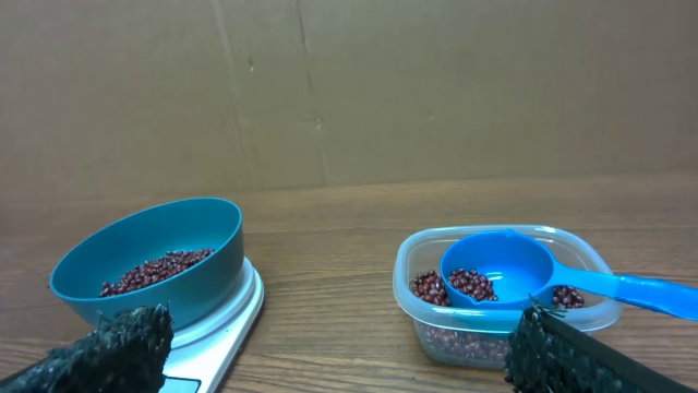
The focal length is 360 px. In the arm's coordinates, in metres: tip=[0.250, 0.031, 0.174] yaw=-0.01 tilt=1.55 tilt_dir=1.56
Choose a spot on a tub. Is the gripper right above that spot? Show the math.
Tub: pixel (507, 316)
Where the gripper would land: below the image
Gap right in the image ≈ 0.094 m
Gap up in the image ≈ 0.107 m
Image right, in the arm's axes = (cos(yaw), sin(yaw)) = (cos(-0.01), sin(-0.01)) = (1.000, -0.010)
Image up, in the arm's axes = (-sin(yaw), cos(yaw)) = (0.010, 1.000)
Move = gap right · image right + gap up · image up = 0.094 · (1.000, -0.010) + 0.107 · (0.010, 1.000) = (0.095, 0.106) m
Goal = tip + move = (0.250, 0.031) + (0.095, 0.106) = (0.345, 0.137) m
Distance to move = √(0.095² + 0.106²) = 0.142 m
Lined up (within 0.02 m)? 0.142 ≥ 0.02, so no
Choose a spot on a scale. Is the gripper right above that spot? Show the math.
Scale: pixel (236, 317)
Where the gripper would land: below the image
Gap right in the image ≈ -0.128 m
Gap up in the image ≈ 0.183 m
Image right, in the arm's axes = (cos(yaw), sin(yaw)) = (cos(-0.01), sin(-0.01)) = (1.000, -0.010)
Image up, in the arm's axes = (-sin(yaw), cos(yaw)) = (0.010, 1.000)
Move = gap right · image right + gap up · image up = -0.128 · (1.000, -0.010) + 0.183 · (0.010, 1.000) = (-0.126, 0.184) m
Goal = tip + move = (0.250, 0.031) + (-0.126, 0.184) = (0.124, 0.215) m
Distance to move = √((-0.126)² + 0.184²) = 0.223 m
Lined up (within 0.02 m)? 0.223 ≥ 0.02, so no
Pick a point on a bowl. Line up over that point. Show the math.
Bowl: pixel (153, 246)
Where the gripper would land: below the image
Gap right in the image ≈ -0.240 m
Gap up in the image ≈ 0.265 m
Image right, in the arm's axes = (cos(yaw), sin(yaw)) = (cos(-0.01), sin(-0.01)) = (1.000, -0.010)
Image up, in the arm's axes = (-sin(yaw), cos(yaw)) = (0.010, 1.000)
Move = gap right · image right + gap up · image up = -0.240 · (1.000, -0.010) + 0.265 · (0.010, 1.000) = (-0.237, 0.267) m
Goal = tip + move = (0.250, 0.031) + (-0.237, 0.267) = (0.013, 0.298) m
Distance to move = √((-0.237)² + 0.267²) = 0.357 m
Lined up before moving (within 0.02 m)? 0.357 ≥ 0.02, so no
